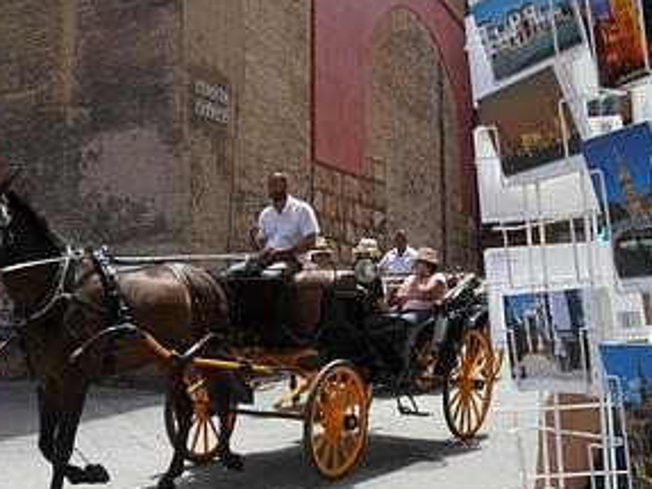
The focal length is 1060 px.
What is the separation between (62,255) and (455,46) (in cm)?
1908

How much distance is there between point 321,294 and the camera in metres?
6.79

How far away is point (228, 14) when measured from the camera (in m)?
12.6

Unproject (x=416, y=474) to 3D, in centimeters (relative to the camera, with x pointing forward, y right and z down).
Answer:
(665, 56, 142)

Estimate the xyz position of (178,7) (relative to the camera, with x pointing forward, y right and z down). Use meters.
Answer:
(11.55, -1.64, -2.62)

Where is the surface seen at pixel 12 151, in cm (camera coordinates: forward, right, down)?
(1246, -374, -111)

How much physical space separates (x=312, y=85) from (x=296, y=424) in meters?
7.31

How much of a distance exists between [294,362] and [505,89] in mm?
4456

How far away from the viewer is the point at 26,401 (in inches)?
425

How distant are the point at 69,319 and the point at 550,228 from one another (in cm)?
298

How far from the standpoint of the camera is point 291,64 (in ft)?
47.4

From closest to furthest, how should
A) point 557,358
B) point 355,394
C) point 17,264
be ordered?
point 557,358 < point 17,264 < point 355,394

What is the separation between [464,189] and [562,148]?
2244cm

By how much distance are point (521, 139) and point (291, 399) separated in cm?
463

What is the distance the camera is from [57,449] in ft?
17.6

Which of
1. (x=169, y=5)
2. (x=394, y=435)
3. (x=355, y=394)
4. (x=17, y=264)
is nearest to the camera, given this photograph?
(x=17, y=264)

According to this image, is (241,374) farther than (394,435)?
No

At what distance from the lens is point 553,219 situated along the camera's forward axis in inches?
102

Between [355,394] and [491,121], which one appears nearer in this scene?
[491,121]

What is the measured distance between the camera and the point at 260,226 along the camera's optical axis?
732cm

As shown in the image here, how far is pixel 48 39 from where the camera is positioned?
40.1 ft

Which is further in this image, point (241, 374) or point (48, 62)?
point (48, 62)

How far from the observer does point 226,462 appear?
21.8 feet
